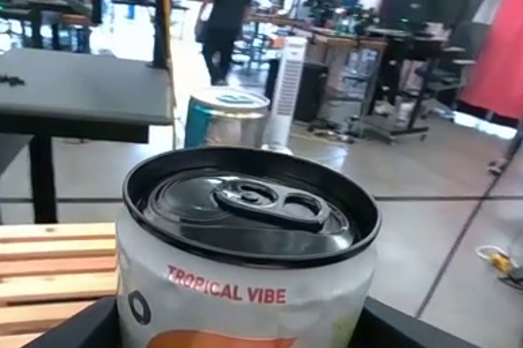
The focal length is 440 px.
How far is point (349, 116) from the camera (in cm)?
445.4
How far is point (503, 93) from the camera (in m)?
4.405
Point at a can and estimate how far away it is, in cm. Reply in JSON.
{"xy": [247, 232], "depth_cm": 8.9}
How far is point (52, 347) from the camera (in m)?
0.076
